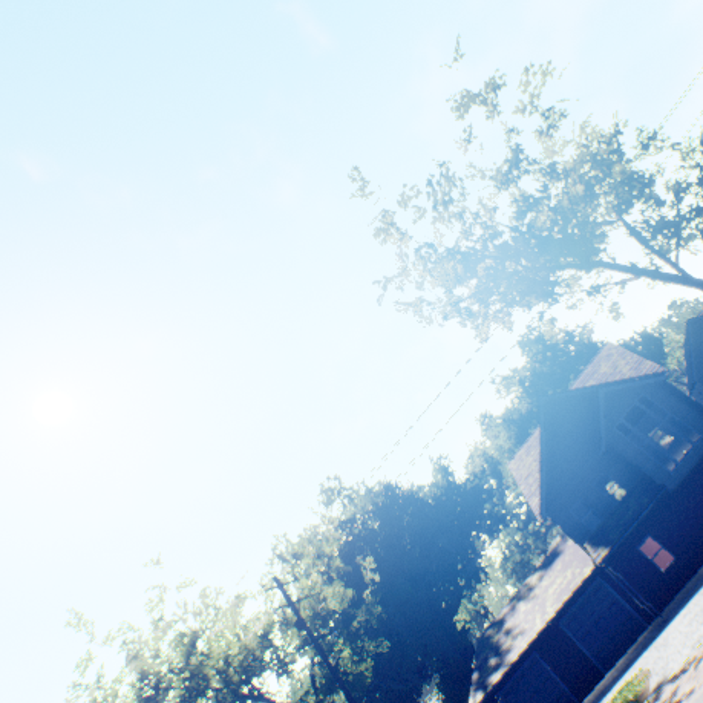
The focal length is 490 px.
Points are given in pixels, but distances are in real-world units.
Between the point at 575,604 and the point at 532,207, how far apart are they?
21.5 m

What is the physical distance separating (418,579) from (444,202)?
48063mm

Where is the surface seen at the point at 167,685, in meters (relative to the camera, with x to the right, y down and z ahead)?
(-9.11, 17.02, 28.28)

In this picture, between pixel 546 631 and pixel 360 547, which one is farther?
pixel 360 547

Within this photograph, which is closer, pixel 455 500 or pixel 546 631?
pixel 546 631

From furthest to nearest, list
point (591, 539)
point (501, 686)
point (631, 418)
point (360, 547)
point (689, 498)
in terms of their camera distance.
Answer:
point (360, 547), point (631, 418), point (501, 686), point (591, 539), point (689, 498)

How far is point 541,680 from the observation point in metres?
27.1

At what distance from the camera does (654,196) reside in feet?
63.7

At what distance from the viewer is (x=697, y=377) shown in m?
49.6

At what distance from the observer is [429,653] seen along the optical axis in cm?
5467

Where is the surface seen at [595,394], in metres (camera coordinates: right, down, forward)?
(14.46, 2.46, 27.54)

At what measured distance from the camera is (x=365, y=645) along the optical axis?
3108 cm

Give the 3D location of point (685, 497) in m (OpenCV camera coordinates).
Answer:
(17.52, 7.53, 24.33)

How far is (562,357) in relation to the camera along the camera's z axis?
226 ft

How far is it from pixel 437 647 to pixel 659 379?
4049 centimetres

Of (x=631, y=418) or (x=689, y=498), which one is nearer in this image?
(x=689, y=498)

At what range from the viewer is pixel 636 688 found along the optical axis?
1872cm

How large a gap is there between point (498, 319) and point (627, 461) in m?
10.6

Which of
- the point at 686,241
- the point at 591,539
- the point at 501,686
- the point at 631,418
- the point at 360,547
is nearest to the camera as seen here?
the point at 686,241

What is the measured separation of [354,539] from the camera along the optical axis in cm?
5633

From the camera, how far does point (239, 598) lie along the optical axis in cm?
2880

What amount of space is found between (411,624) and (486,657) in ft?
73.7

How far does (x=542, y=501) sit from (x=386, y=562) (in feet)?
101
